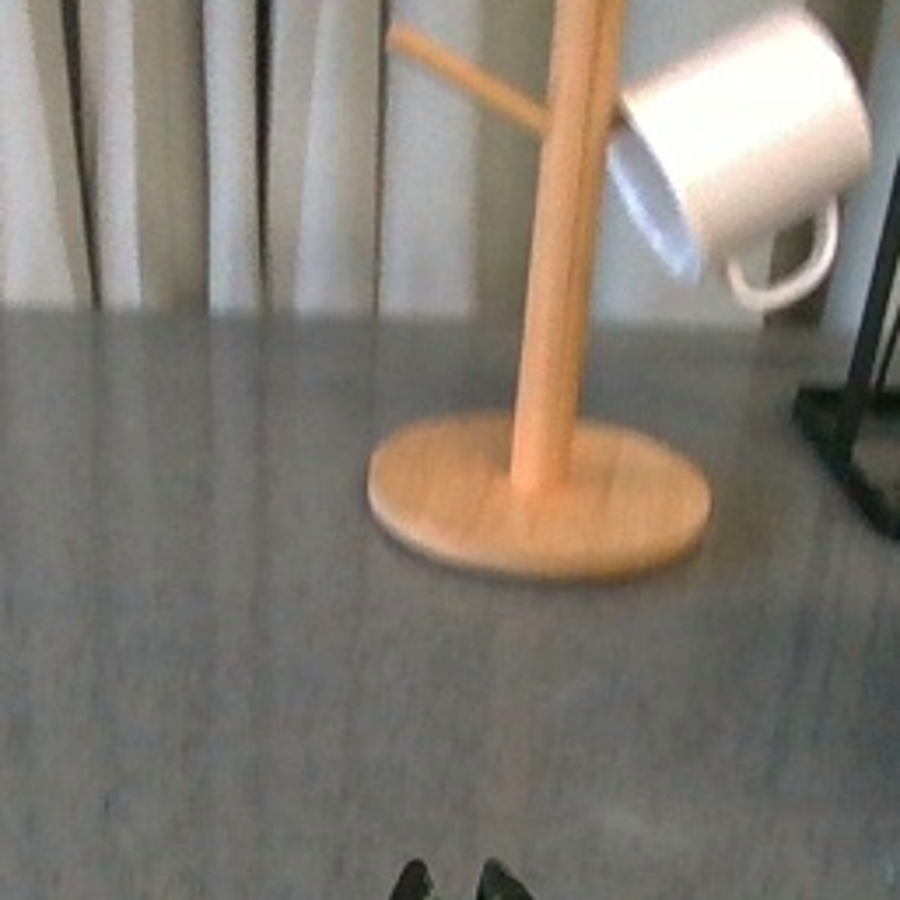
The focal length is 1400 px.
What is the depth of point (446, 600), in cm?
46.7
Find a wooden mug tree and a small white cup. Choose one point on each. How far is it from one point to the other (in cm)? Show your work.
Wooden mug tree: at (530, 495), depth ≈ 50.7 cm
Small white cup: at (740, 145), depth ≈ 43.4 cm
Difference in the image plane ≈ 11.8 cm
Depth difference = 50.7 - 43.4 = 7.3 cm
Distance = √(difference in the image plane² + depth difference²) = √(11.8² + 7.3²) = 13.9 cm
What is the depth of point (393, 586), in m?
0.473
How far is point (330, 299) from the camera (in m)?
0.717
